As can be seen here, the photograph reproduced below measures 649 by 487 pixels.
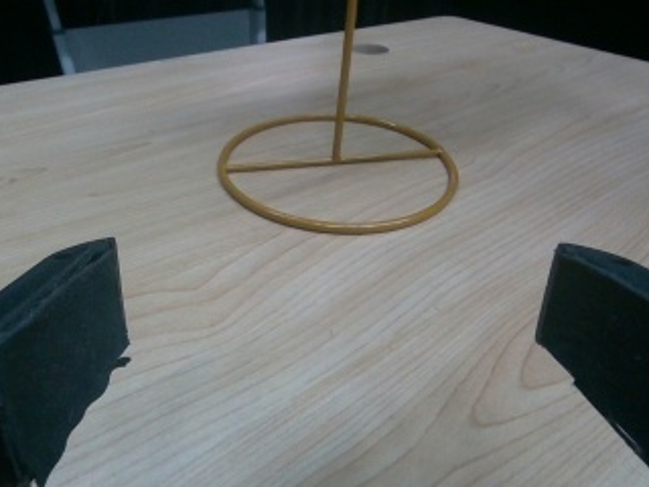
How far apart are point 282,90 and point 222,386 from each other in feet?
1.06

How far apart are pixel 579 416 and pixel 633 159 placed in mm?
250

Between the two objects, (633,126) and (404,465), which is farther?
(633,126)

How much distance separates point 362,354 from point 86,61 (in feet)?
5.59

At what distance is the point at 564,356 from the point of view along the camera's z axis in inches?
3.51

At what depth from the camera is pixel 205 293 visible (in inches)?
7.93

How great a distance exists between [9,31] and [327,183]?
1530mm

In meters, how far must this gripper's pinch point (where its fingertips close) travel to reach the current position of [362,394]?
0.07

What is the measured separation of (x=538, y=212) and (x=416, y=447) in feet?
0.58

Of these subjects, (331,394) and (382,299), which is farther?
(382,299)

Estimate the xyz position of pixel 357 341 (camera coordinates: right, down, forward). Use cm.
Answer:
(1.4, 4.1, 18.5)

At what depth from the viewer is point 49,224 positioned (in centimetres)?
23.6

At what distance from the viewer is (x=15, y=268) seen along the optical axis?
0.673 ft

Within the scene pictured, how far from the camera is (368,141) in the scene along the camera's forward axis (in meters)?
0.34

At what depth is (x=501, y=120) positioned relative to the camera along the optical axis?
1.256ft

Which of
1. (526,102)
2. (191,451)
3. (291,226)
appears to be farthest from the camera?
(526,102)

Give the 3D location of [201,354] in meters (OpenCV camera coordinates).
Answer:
(-0.050, 0.045, 0.174)

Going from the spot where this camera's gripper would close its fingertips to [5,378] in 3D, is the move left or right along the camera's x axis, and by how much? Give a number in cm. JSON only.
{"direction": "left", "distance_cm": 4.2}

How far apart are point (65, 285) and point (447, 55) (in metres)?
0.55

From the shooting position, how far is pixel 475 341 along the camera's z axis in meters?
0.19

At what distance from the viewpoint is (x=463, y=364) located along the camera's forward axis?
17.9 centimetres

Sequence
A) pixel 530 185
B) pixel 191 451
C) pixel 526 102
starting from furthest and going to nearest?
pixel 526 102 > pixel 530 185 > pixel 191 451

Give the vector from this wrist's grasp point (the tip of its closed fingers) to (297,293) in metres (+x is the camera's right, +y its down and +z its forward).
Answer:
(-0.014, 0.016, 0.091)

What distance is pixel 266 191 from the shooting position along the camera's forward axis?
27.1cm

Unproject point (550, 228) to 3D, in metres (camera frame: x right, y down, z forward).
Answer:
(0.127, -0.009, 0.259)

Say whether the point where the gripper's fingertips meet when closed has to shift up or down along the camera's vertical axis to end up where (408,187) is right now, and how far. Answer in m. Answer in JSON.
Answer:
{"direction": "up", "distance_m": 0.043}

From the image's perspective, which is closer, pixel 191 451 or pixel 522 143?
pixel 191 451
